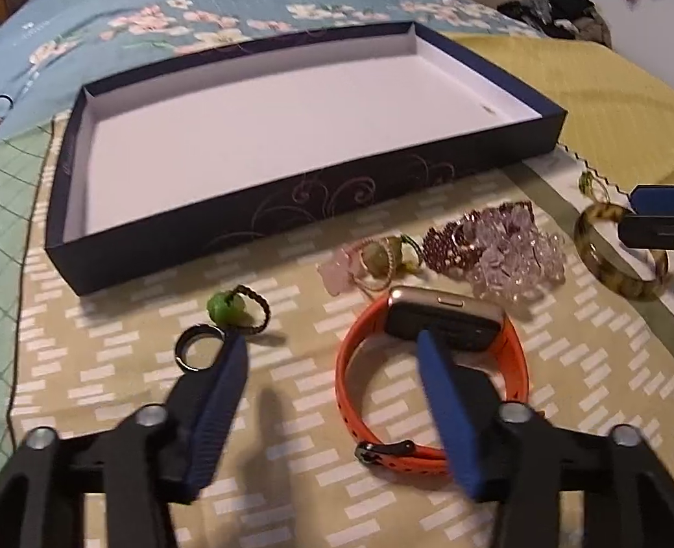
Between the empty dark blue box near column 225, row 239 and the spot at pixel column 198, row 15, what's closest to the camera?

The empty dark blue box near column 225, row 239, by the look of it.

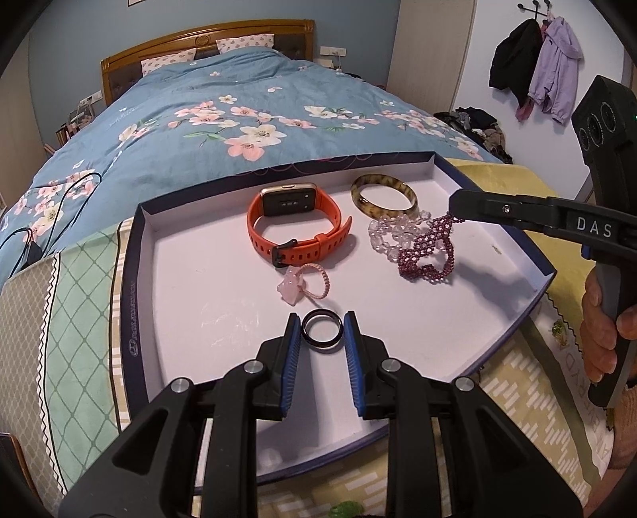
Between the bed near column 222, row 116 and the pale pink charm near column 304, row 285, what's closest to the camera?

The pale pink charm, by the look of it.

